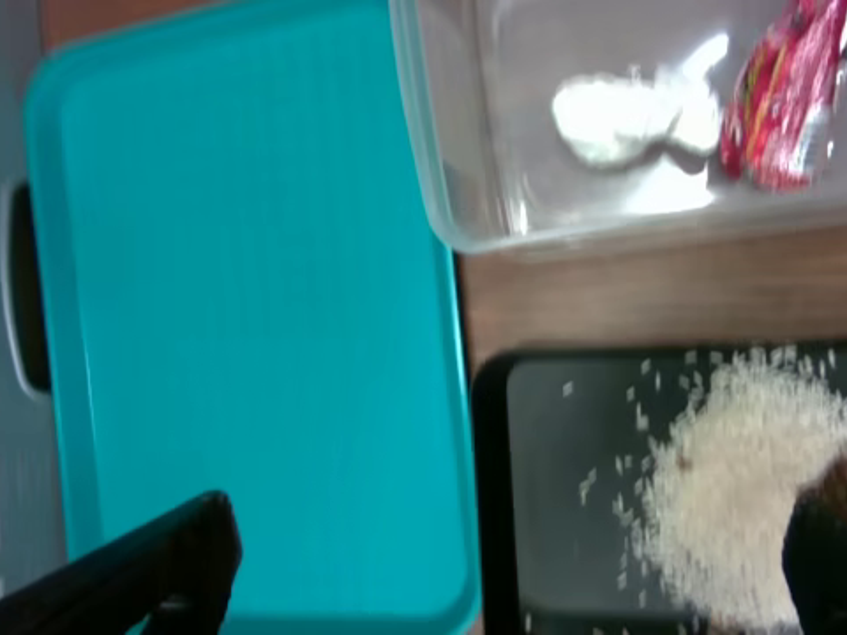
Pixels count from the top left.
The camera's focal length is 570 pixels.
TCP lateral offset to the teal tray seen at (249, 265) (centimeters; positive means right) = -17
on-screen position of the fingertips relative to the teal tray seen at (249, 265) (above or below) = below
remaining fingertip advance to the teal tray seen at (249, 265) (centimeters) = 29
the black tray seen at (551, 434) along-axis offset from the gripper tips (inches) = 8
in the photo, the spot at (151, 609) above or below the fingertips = below
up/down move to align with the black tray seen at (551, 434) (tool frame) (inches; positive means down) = +5
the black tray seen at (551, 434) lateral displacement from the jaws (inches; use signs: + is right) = +1
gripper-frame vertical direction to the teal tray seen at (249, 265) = down
